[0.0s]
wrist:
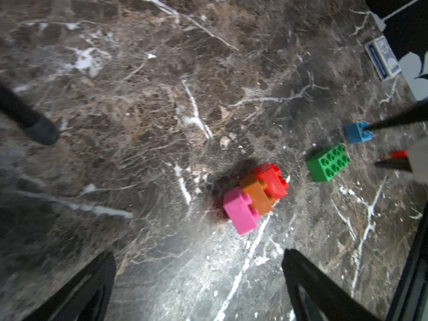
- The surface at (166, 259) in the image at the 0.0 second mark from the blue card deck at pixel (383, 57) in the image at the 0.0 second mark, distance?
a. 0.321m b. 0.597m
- b.
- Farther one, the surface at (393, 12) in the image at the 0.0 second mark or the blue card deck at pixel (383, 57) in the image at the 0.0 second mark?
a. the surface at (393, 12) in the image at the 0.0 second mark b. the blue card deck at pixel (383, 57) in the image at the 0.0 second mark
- a.
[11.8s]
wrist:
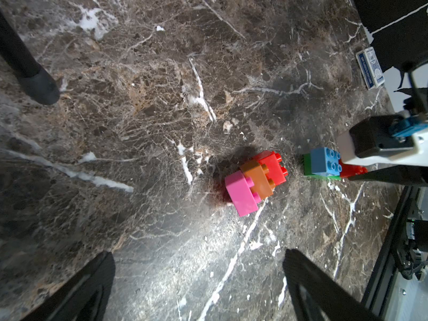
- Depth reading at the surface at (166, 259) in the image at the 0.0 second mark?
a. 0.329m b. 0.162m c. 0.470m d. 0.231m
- b.
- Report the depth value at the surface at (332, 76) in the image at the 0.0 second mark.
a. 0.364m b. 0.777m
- a.
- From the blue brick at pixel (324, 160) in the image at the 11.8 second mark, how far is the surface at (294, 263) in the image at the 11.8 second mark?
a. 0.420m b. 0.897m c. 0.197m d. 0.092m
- c.
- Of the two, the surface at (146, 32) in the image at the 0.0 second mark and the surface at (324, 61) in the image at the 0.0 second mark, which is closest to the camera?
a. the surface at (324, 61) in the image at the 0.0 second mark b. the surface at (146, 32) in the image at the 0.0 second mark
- b.
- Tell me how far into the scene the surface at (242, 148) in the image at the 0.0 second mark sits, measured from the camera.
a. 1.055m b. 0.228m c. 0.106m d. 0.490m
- b.
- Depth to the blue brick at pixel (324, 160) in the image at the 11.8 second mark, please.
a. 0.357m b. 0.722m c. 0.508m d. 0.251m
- d.
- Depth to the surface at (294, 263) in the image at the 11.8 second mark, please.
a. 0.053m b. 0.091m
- b.
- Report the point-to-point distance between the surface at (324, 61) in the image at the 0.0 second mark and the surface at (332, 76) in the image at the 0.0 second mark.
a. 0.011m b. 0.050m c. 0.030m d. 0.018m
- c.
